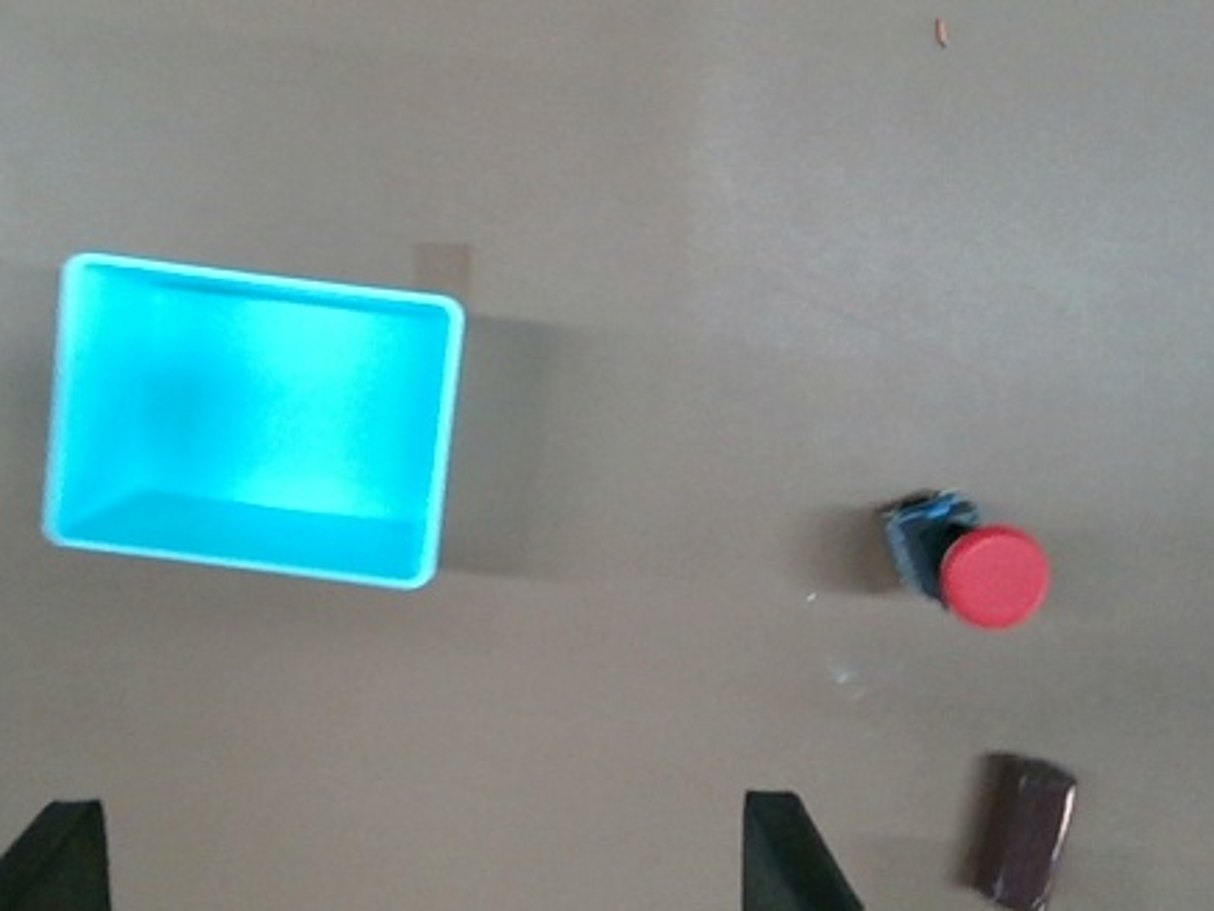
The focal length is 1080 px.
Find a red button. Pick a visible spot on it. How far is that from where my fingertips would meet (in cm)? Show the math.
Where the fingertips would meet: at (431, 821), depth ~ 16.4 cm
Red button: at (995, 569), depth ~ 38.9 cm
Forward = object depth - fingertip depth = 38.9 - 16.4 = 22.5 cm
Right of the fingertips ~ 19.0 cm
Down from the fingertips ~ -0.6 cm
Distance = sqrt(forward**2 + right**2 + down**2) = sqrt(22.5**2 + 19.0**2 + (-0.6)**2) = 29.5 cm
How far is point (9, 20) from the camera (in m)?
0.443
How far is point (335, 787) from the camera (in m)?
0.476
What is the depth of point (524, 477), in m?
0.462
